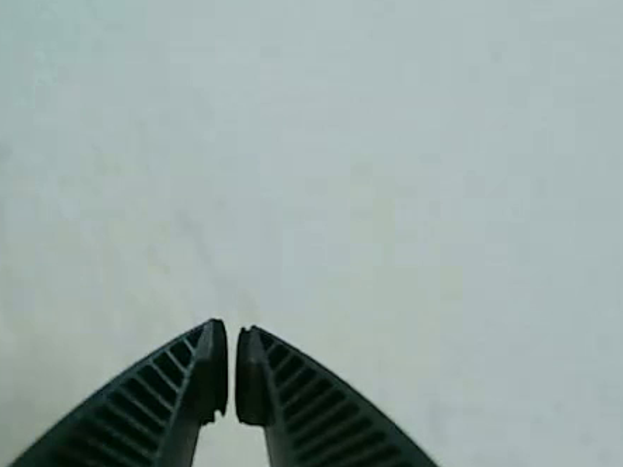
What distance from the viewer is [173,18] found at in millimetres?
299

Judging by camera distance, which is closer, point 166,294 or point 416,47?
point 166,294

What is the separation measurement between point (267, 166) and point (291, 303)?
0.06 meters

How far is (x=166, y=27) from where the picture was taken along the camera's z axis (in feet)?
0.97

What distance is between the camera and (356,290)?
242 mm

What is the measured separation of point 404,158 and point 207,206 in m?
0.09

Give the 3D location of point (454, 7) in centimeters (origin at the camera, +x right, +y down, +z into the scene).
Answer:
(7.5, -11.9, 34.7)

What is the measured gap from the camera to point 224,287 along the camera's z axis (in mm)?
229

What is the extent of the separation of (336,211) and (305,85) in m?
0.07

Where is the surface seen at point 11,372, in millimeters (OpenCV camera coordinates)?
(-96, 44, 197)

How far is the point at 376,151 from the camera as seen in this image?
28.1 centimetres

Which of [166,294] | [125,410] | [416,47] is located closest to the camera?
[125,410]

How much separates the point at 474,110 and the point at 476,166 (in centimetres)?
3.4

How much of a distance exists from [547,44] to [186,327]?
0.816ft

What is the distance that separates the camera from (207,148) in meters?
0.26

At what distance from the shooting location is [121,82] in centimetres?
27.1

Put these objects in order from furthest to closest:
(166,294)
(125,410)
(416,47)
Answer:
(416,47)
(166,294)
(125,410)

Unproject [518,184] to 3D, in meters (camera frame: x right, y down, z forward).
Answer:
(0.091, -0.021, 0.289)

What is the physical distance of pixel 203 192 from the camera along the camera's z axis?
0.25 metres

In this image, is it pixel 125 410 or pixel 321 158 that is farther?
pixel 321 158

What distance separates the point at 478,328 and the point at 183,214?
12.1cm

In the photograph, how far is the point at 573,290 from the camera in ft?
0.87
